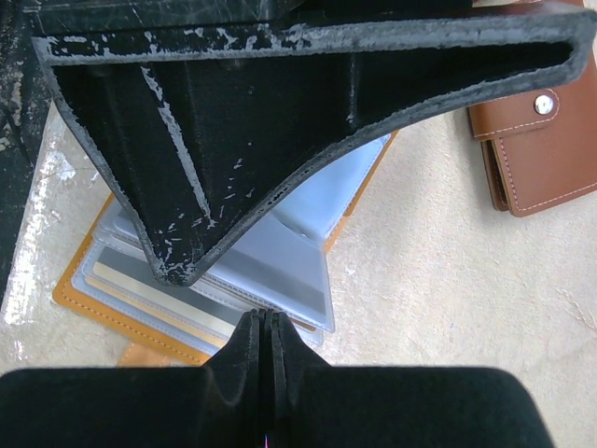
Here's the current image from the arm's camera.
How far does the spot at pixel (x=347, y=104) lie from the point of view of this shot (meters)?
~0.081 m
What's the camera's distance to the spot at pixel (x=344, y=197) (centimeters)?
~20.0 cm
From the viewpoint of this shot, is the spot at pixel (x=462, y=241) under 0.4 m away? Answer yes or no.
yes
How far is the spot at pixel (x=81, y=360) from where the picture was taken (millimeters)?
~180 mm
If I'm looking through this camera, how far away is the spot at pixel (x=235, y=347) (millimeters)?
~99 mm
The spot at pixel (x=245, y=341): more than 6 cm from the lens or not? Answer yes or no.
yes
